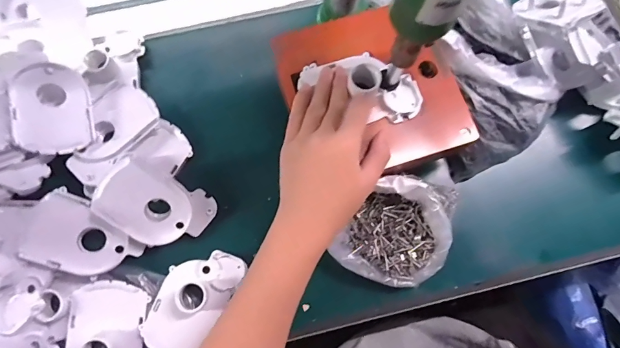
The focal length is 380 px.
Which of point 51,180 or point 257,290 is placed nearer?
point 257,290

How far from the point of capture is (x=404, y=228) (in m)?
0.362

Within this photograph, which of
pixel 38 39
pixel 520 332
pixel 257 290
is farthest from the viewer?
pixel 520 332

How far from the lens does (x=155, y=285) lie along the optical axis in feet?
1.198

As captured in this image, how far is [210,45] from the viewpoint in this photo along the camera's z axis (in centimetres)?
43.8

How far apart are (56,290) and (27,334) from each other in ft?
0.139

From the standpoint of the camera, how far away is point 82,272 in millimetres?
348

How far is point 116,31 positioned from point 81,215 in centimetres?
20.7

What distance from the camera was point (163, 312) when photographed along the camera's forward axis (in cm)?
35.2

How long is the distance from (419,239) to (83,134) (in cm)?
34.0

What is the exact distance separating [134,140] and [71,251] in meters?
0.117

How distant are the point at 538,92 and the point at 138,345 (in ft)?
1.491

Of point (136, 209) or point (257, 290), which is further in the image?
point (136, 209)

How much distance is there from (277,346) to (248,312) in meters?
0.037

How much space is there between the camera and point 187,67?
16.85 inches

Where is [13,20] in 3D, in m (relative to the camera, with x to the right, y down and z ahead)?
(-0.309, -0.160, 0.398)

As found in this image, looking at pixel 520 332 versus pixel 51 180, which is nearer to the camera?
pixel 51 180

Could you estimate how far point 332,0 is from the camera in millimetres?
380

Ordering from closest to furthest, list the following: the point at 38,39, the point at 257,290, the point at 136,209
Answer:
the point at 257,290, the point at 136,209, the point at 38,39

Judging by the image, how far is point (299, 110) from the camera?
0.331 metres

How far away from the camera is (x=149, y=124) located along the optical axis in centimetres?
38.4

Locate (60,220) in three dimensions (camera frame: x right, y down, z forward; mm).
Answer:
(-229, 43, 350)

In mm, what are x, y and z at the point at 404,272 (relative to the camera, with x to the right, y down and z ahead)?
(88, 92, 357)
